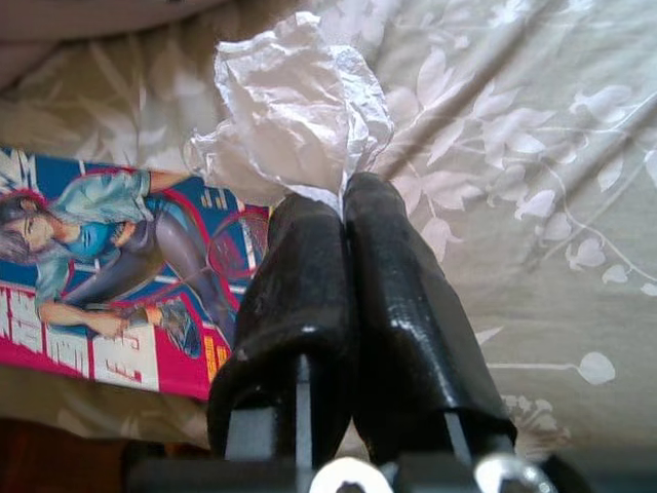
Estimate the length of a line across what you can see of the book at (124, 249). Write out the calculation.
Physical span ≈ 14.6 cm
Edges: (105, 382), (137, 169)
Apparent span = √((137 − 105)² + (382 − 169)²) = 215 px
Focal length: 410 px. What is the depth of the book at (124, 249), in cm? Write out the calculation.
Distance from the camera = focal length × physical span / apparent span = 410 × 14.6 / 215 = 27.8 cm
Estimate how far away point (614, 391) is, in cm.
27.1
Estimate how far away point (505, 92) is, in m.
0.308
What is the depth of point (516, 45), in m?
0.314
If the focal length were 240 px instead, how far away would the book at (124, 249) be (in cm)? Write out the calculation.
Distance from the camera = focal length × physical span / apparent span = 240 × 14.6 / 215 = 16.3 cm
